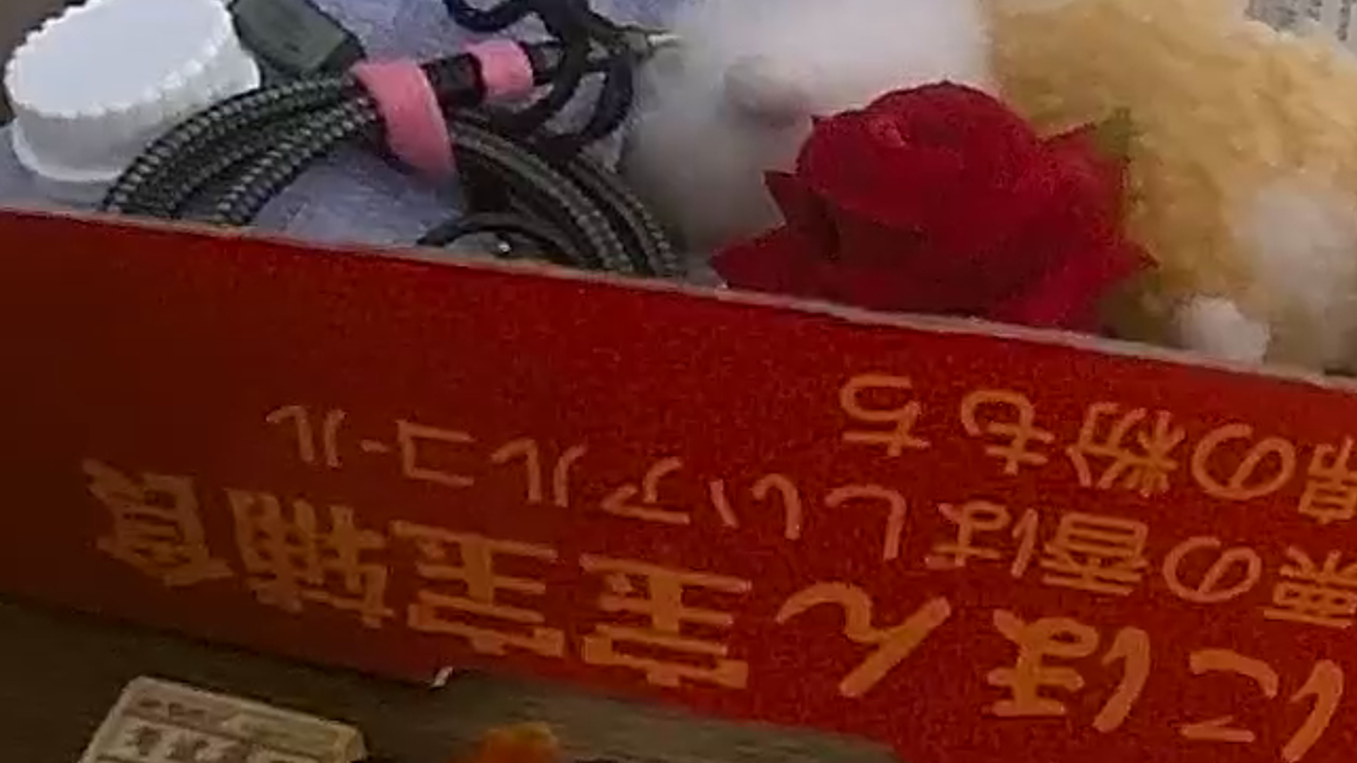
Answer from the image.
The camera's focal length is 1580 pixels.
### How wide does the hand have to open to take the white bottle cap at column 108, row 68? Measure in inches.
around 1.6 inches

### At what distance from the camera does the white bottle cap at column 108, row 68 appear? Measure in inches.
around 9.3 inches

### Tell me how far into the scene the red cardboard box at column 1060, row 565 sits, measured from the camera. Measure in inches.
around 6.1 inches

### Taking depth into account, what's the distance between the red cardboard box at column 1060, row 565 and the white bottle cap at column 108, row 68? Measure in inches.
around 6.3 inches

